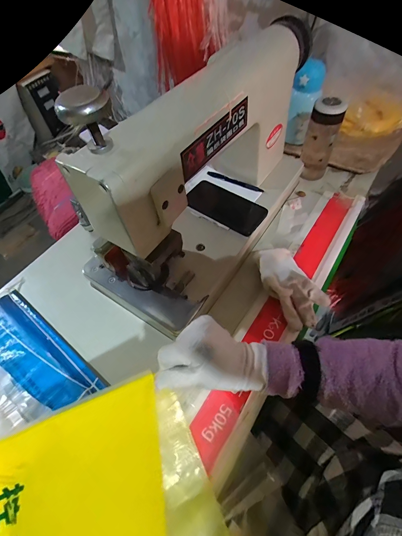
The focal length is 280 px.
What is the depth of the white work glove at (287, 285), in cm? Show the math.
Endpoints: (267, 249), (314, 327)
Real size ≈ 16.5 cm
Size in the image = √((314 - 267)² + (327 - 249)²) = 91 px
Distance from the camera = focal length · real size / size in the image = 280 · 16.5 / 91 = 50.8 cm
